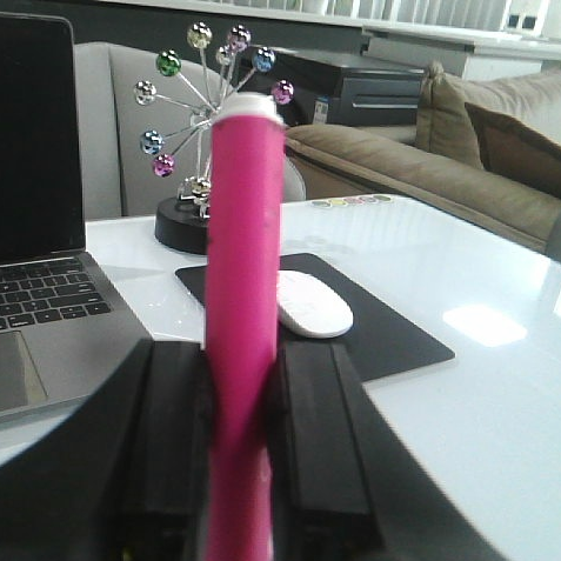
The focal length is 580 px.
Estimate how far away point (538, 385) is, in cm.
44.3
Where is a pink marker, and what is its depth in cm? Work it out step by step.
Pixel: (247, 132)
Endpoints: (206, 327), (276, 329)
Size in pixels = √((276 - 206)² + (329 - 327)²) = 70 px
True size ≈ 1.4 cm
Distance from the camera = focal length · true size / size in pixels = 580 · 1.4 / 70 = 11.6 cm
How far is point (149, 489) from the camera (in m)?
0.076
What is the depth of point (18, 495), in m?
0.068
